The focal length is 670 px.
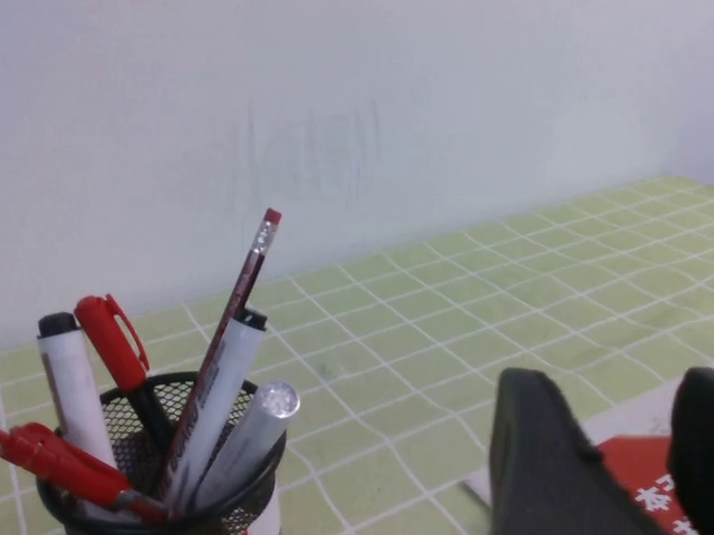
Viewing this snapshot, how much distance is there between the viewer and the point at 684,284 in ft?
1.856

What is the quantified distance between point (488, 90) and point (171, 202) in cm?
31.8

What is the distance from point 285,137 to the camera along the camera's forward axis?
0.562 meters

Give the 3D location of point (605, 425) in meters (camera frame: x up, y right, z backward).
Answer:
(-0.088, 0.150, -0.401)

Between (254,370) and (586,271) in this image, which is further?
(586,271)

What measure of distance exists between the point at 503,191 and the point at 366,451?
0.402m

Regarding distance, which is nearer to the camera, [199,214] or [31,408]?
[31,408]

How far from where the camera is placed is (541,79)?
675 millimetres

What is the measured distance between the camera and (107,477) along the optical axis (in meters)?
0.247

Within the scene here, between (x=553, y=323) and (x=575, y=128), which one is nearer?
(x=553, y=323)

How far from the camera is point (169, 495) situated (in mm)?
268

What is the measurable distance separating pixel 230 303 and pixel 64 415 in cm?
7.5

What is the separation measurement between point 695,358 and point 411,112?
31.1 centimetres

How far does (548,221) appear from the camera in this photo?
0.700m

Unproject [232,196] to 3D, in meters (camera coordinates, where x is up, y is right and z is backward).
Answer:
(0.066, -0.097, -0.561)

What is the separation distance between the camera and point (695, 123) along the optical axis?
2.694 feet

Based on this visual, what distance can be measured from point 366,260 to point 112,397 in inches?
14.67

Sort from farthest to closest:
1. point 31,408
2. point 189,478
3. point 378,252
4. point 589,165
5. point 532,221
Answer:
1. point 589,165
2. point 532,221
3. point 378,252
4. point 31,408
5. point 189,478

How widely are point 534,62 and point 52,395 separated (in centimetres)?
56.0

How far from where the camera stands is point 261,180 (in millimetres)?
568

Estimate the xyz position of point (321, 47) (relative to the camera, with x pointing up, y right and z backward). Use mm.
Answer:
(185, -22, -546)

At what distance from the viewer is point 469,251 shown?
641 millimetres

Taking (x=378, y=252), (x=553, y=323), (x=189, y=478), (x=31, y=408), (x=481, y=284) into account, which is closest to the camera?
(x=189, y=478)
